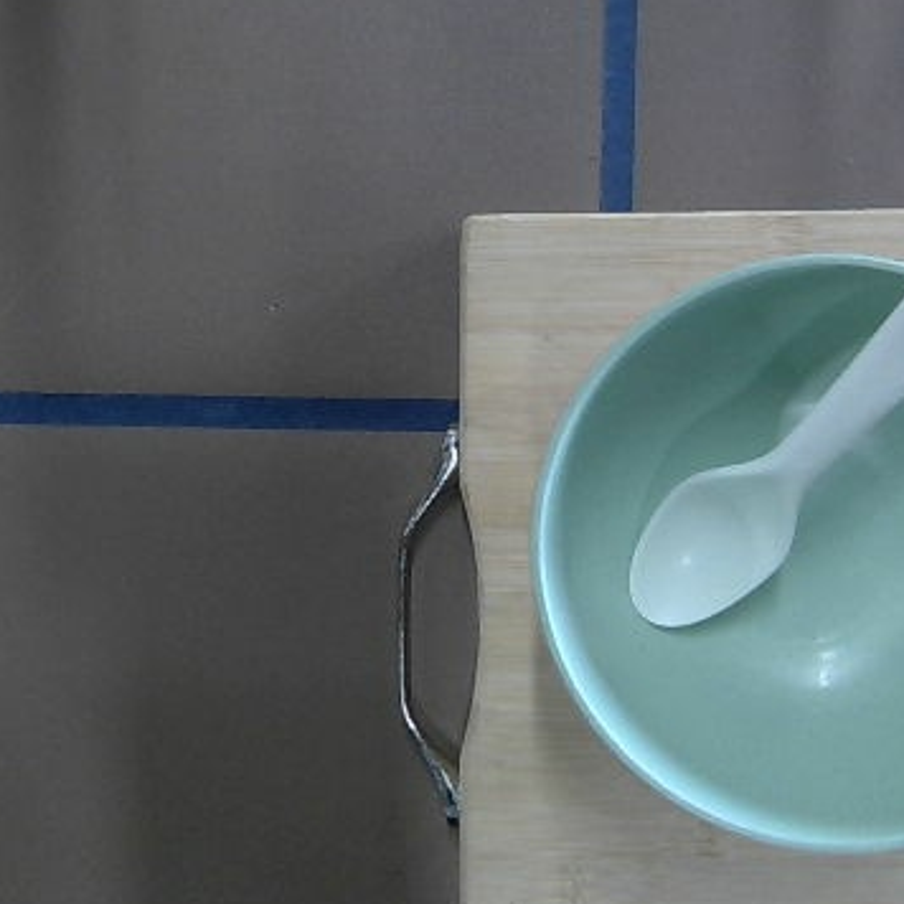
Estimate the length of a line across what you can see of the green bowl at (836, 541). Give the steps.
Physical span ≈ 13.4 cm
Opposite edges: (836, 257), (836, 849)
Apparent span = 849 - 257 = 592 px
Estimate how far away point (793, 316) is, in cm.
29.2
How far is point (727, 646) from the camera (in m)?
0.315
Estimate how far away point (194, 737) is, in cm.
35.9
